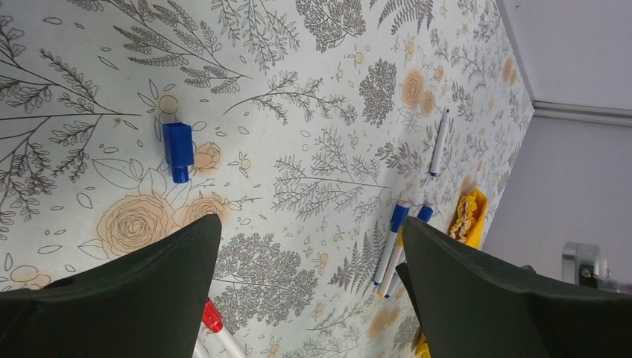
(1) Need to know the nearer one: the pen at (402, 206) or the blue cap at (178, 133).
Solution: the blue cap
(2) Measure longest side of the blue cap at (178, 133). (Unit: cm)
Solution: ~3 centimeters
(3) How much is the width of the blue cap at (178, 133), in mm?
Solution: ~15 millimeters
